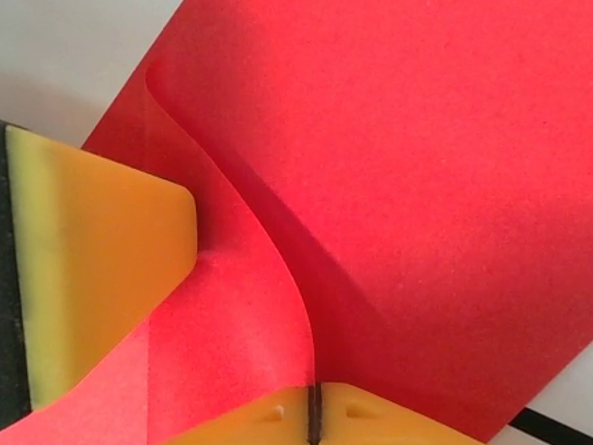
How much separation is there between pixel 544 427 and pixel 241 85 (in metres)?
0.079

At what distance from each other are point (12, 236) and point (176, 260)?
0.031 meters

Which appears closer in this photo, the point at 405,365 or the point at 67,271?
the point at 67,271

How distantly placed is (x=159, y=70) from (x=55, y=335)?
62mm

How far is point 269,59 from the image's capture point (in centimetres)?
10.0

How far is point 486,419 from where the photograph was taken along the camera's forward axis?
87mm

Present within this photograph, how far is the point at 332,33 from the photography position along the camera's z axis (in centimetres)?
9.6

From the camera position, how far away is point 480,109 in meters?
0.088

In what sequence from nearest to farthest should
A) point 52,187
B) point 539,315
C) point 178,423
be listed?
point 52,187 < point 539,315 < point 178,423

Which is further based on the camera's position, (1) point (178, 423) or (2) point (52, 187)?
(1) point (178, 423)

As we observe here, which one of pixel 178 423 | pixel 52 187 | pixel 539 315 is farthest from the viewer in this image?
pixel 178 423

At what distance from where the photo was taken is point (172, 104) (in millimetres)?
107

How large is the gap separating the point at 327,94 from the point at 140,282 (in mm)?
46

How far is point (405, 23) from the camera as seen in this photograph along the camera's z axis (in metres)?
0.092

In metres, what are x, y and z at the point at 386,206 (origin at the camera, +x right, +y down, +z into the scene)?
(0.016, -0.003, 0.092)

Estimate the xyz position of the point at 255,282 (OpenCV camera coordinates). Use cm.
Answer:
(-0.8, 1.1, 10.0)

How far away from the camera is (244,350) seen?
0.329 feet

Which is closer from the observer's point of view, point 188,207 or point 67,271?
point 67,271

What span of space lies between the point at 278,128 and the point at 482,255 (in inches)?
1.66

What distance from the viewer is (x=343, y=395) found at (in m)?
0.084

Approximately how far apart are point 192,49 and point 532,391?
87 mm

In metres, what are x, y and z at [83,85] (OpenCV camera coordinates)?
(-0.046, -0.029, 0.115)

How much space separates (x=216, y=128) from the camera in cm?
10.3
